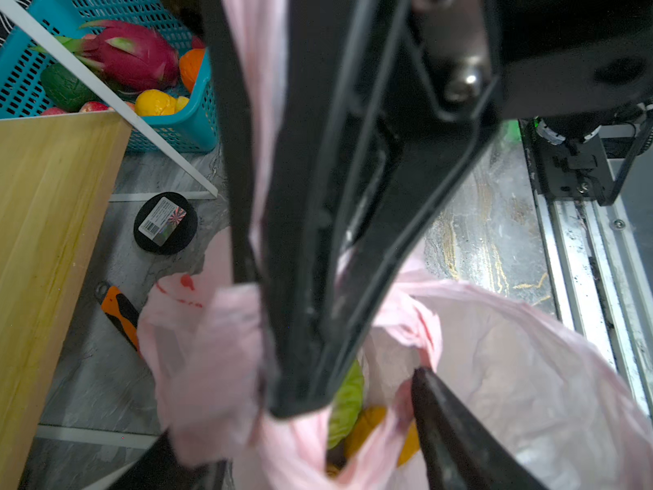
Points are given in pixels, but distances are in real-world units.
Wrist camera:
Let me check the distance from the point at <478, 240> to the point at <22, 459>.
My estimate is 0.421 m.

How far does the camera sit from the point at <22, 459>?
0.177 m, roughly.

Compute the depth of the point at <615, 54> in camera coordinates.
It's 0.050 m away.

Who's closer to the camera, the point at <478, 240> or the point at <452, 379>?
Going with the point at <452, 379>.

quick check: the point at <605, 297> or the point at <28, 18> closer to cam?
The point at <28, 18>.

